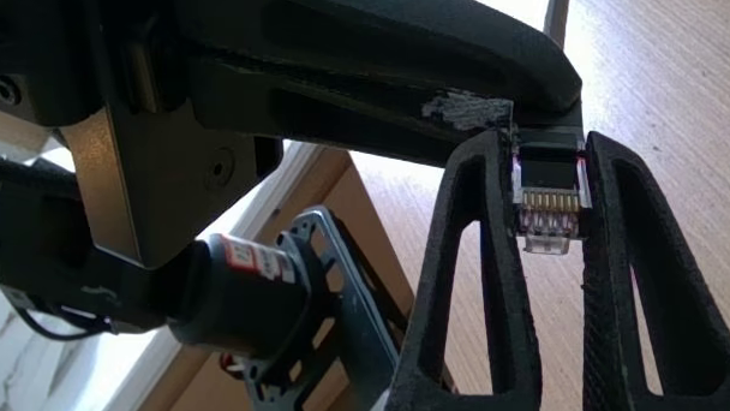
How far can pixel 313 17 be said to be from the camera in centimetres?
13.8

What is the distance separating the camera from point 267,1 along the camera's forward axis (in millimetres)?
140

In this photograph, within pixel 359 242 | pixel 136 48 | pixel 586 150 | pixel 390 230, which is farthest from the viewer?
pixel 359 242

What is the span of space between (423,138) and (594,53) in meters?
0.312

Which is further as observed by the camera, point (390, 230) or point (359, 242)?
point (359, 242)

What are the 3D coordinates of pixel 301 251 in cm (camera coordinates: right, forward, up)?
(-4.9, 63.5, -3.6)

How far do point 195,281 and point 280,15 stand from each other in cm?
45.7

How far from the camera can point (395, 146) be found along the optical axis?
150 mm

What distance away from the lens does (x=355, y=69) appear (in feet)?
0.461

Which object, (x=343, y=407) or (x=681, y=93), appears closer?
(x=681, y=93)

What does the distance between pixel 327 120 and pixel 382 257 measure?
0.480 m

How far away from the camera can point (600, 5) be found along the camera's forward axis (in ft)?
1.419

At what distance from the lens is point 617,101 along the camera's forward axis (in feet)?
1.312

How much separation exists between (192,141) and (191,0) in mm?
37

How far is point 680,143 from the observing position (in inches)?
14.02

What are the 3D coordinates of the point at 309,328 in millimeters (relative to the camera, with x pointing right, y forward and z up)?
(-41, 604, -93)

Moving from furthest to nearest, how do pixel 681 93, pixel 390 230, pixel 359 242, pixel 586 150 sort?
1. pixel 359 242
2. pixel 390 230
3. pixel 681 93
4. pixel 586 150

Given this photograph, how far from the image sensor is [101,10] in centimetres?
14.5

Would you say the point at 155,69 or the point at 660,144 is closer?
the point at 155,69

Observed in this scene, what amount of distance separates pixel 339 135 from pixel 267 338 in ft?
1.528

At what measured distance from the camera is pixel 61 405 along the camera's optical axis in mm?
1870

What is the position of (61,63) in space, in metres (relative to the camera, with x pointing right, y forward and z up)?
(-0.054, 0.148, 0.026)

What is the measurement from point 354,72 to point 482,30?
0.081ft
